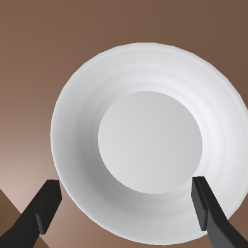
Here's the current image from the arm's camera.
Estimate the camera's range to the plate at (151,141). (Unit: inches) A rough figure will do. 7 inches from the camera.
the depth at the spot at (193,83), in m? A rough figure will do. Its depth is about 0.15 metres.
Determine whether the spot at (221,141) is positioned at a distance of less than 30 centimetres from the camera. yes
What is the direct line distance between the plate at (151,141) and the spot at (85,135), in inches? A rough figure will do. ~2 inches
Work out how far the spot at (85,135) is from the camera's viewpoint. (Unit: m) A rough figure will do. I'd say 0.19 metres.
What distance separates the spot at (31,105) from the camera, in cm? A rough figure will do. 22 centimetres.
